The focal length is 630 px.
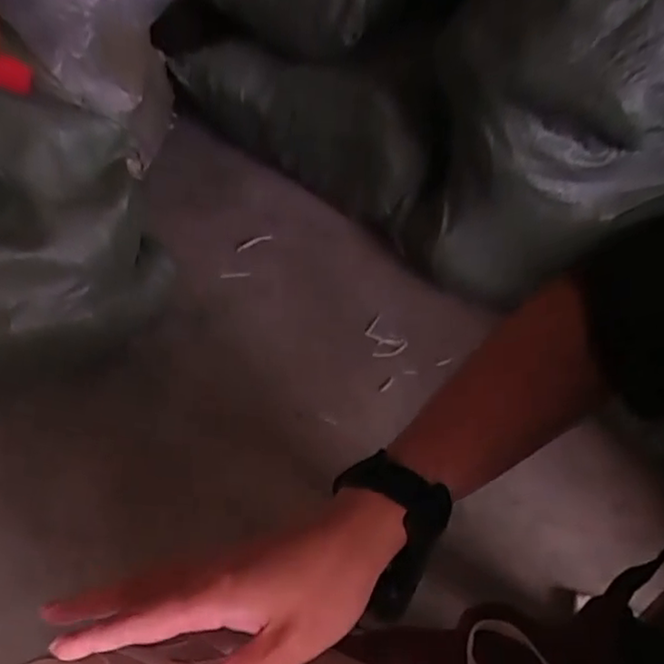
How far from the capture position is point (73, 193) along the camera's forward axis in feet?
3.63

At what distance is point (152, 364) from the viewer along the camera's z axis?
1.15 m

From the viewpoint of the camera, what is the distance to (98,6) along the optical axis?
5.241 feet

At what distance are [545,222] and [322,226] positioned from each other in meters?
0.64

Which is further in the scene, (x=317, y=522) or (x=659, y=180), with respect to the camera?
(x=659, y=180)

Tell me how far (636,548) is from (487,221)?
0.63m

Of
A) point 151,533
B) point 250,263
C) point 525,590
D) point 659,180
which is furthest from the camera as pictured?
point 250,263

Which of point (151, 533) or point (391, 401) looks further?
point (391, 401)

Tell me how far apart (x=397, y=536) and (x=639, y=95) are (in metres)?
0.91

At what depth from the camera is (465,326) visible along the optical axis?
133.6 centimetres

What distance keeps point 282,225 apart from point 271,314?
42.7 cm

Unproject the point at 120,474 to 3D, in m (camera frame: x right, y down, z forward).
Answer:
(-0.368, 0.248, 1.030)

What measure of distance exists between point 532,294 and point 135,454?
2.799 feet

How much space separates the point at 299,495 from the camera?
3.540 feet

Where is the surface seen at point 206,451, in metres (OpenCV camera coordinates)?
(-0.228, 0.216, 1.084)

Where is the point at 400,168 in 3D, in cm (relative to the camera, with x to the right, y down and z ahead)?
(13.6, -34.4, 143.2)

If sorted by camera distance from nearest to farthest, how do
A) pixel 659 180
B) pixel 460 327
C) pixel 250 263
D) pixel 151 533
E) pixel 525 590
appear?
pixel 525 590 < pixel 151 533 < pixel 659 180 < pixel 460 327 < pixel 250 263

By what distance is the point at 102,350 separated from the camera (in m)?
1.08

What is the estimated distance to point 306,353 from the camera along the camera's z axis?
4.245 ft

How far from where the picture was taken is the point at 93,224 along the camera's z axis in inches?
38.71

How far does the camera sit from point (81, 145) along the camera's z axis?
1069 millimetres

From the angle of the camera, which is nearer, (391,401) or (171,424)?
(171,424)

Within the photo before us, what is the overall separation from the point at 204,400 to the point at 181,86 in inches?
49.87
